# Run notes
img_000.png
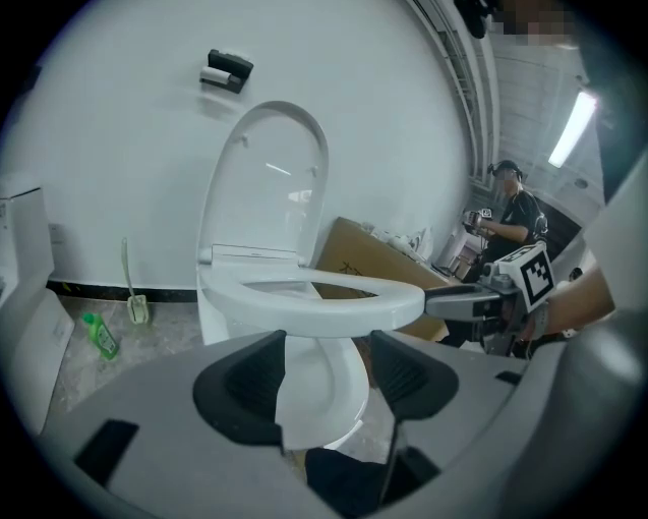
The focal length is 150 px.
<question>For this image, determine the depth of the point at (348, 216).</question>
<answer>102.5 cm</answer>
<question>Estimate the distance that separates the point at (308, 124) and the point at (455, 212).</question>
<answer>347.5 cm</answer>
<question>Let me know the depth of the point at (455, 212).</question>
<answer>249.7 cm</answer>
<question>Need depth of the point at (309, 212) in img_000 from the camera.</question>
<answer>56.5 cm</answer>
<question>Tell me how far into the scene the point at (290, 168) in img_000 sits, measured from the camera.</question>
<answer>46.8 cm</answer>
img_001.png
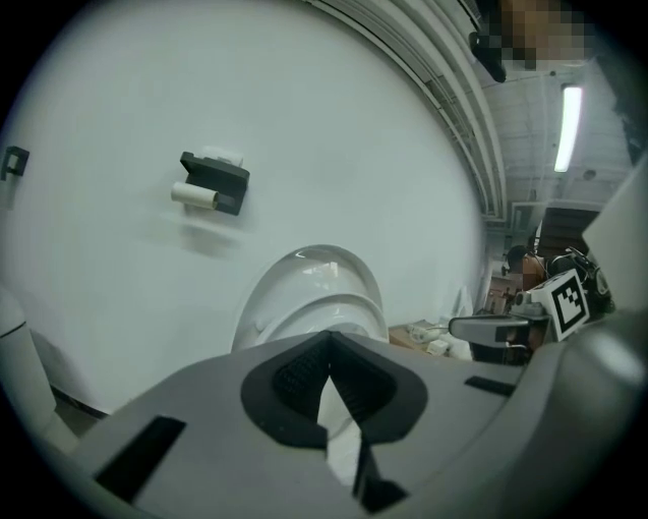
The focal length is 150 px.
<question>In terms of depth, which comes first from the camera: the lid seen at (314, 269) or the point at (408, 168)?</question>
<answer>The lid seen at (314, 269)</answer>
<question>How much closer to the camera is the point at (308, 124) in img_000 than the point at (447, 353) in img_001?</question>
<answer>10.2 cm</answer>
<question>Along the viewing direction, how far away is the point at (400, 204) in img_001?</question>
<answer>70.5 cm</answer>
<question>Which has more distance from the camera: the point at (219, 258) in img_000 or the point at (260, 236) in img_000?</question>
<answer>The point at (260, 236) in img_000</answer>
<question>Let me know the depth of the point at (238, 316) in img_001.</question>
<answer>19.5 cm</answer>
